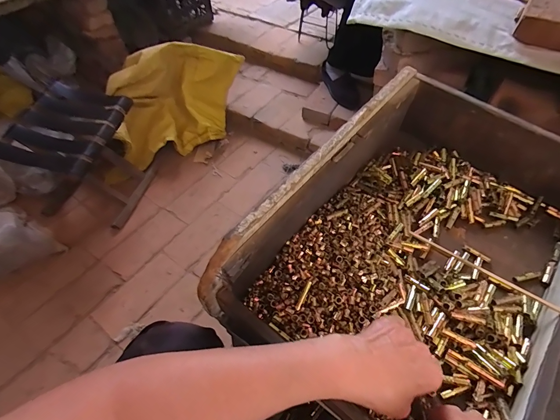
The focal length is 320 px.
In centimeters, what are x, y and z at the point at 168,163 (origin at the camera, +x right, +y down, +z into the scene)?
(-39.4, -16.5, 113.4)

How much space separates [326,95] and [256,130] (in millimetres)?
299

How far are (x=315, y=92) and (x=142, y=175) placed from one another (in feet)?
2.329

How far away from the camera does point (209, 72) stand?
1.090m

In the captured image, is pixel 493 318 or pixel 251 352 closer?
pixel 251 352

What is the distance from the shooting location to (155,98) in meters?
1.050

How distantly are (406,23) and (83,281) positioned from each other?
0.984 metres

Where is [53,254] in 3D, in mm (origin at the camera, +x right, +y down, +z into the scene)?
(-609, 120, 861)

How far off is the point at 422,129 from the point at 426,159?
67mm

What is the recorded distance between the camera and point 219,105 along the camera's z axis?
1190 mm

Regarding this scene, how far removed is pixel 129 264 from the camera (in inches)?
34.53

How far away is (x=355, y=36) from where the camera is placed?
1100mm

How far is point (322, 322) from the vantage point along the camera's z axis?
0.390 m

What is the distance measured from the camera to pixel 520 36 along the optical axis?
2.035 ft

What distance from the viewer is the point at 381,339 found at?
32.5 centimetres

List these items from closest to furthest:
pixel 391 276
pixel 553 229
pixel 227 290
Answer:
pixel 227 290 → pixel 391 276 → pixel 553 229

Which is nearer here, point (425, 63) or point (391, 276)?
point (391, 276)

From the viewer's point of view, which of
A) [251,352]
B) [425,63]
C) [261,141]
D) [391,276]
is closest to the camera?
[251,352]

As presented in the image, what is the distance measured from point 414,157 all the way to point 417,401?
377mm

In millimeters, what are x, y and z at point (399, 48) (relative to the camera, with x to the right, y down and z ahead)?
(292, -395, 782)

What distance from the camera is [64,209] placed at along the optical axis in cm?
94.9

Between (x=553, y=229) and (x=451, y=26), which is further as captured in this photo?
(x=451, y=26)

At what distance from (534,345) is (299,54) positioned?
50.36 inches
